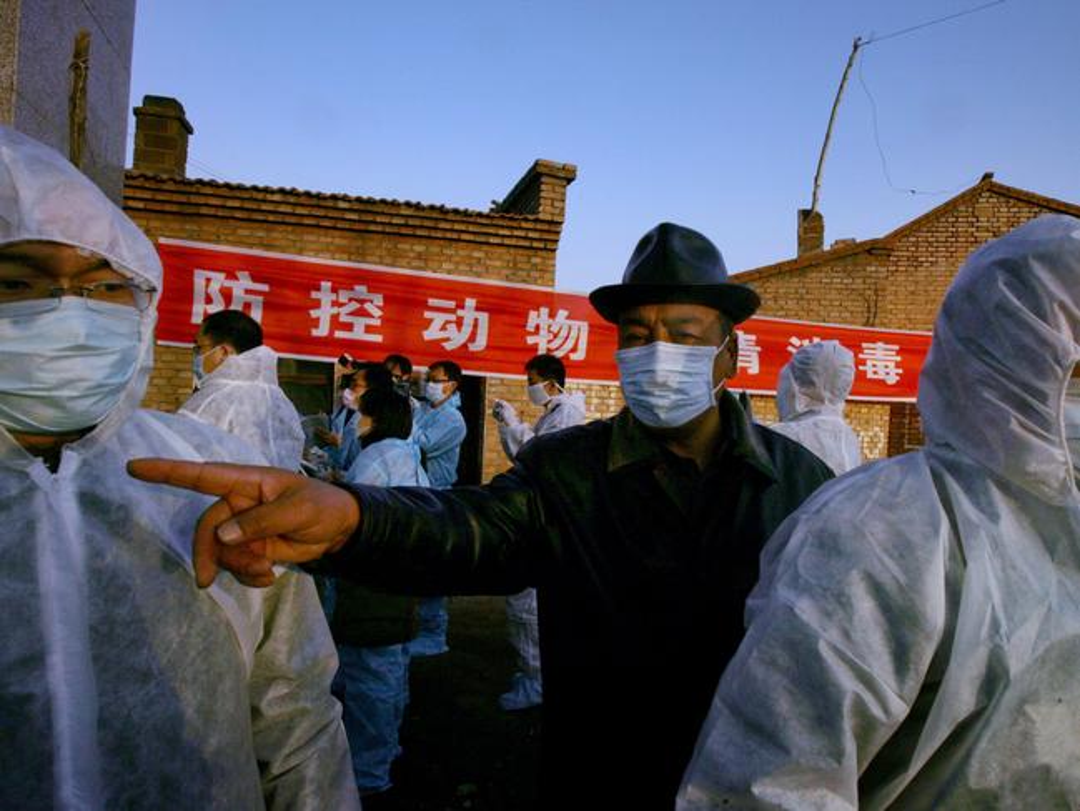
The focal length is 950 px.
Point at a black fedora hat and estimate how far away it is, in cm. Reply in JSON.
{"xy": [676, 277], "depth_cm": 146.7}
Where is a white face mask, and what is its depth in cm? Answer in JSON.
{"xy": [668, 382], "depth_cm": 147.5}
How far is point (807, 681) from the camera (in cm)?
110.7
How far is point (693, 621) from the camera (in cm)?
136.5
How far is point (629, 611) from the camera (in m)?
1.378
